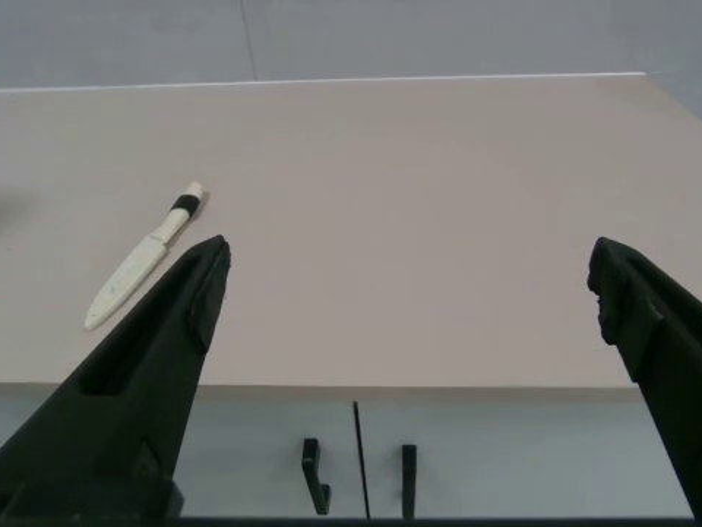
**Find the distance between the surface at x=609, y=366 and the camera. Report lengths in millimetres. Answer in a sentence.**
It's roughly 323 mm from the lens.

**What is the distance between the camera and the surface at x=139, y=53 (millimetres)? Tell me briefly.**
Roughly 769 mm.

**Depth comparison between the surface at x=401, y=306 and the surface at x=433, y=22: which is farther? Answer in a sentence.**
The surface at x=433, y=22 is deeper.

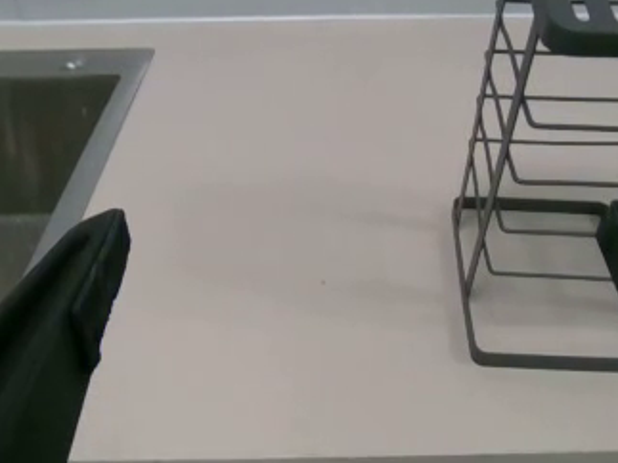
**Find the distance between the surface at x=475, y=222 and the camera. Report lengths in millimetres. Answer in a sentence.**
It's roughly 464 mm from the lens.

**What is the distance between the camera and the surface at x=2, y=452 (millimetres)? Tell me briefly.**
Roughly 75 mm.

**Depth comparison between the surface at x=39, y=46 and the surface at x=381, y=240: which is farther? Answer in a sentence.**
The surface at x=39, y=46 is deeper.

